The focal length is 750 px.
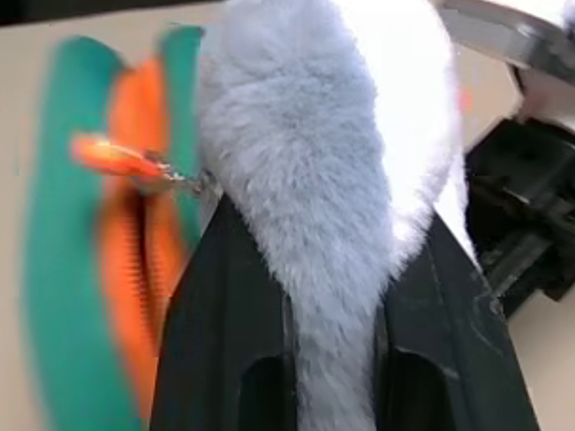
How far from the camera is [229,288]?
9.3cm

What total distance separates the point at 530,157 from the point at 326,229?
0.644 ft

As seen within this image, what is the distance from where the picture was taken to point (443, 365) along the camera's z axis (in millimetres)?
83

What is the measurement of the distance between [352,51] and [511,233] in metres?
0.188

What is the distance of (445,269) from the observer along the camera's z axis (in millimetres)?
97

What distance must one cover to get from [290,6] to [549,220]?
0.182 m

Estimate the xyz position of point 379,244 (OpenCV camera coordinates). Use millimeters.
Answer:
(12, 4, 98)

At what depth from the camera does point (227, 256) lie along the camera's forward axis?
9.9 centimetres

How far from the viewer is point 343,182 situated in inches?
3.99

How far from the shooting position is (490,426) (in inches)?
3.03

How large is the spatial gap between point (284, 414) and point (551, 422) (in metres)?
0.361

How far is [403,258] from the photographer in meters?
0.098

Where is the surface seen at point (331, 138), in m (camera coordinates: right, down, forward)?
(0.006, -0.011, 0.103)

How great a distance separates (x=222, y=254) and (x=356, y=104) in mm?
28

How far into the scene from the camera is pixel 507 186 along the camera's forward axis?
0.883 feet

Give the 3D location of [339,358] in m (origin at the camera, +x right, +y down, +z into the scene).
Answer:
(0.007, 0.017, 0.094)

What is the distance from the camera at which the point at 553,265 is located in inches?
10.89
